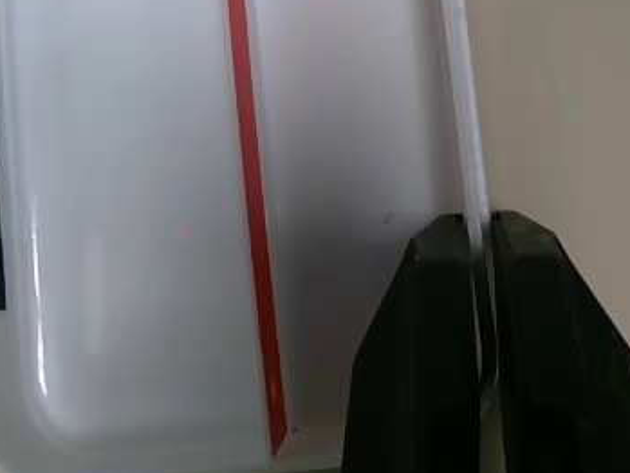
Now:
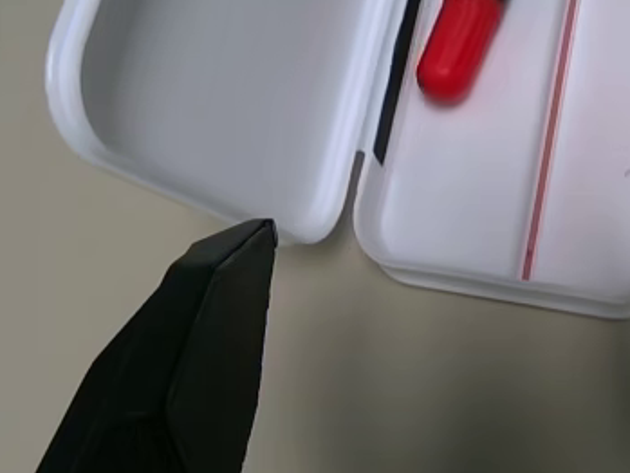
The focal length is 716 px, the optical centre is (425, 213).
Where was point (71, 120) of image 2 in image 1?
out of view
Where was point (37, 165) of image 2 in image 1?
out of view
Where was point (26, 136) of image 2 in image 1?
out of view
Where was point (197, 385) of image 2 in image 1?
on the gripper
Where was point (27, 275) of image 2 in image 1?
out of view
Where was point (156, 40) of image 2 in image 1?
out of view
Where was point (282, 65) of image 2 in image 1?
out of view
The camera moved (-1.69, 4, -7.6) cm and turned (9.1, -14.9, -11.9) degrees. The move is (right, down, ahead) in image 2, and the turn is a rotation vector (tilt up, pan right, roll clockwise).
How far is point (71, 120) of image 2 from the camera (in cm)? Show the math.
Match in image 1: out of view, so can't triangulate
Estimated depth ≈ 12.4 cm
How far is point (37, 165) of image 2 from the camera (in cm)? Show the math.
Match in image 1: out of view, so can't triangulate
Estimated depth ≈ 23.6 cm
